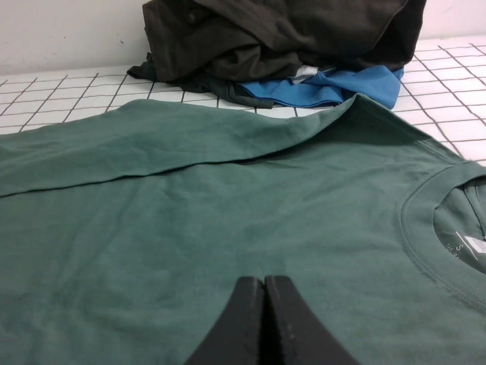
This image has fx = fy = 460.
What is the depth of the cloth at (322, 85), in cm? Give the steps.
Actual size ~ 19.6 cm
Edge pixels: (241, 84), (399, 87)
Apparent size = sqrt((399 - 241)**2 + (87 - 84)**2) = 158 px
Distance = focal length * actual size / apparent size = 460 * 19.6 / 158 = 57.1 cm
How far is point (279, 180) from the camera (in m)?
0.435
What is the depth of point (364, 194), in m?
0.408
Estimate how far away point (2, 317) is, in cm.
32.2
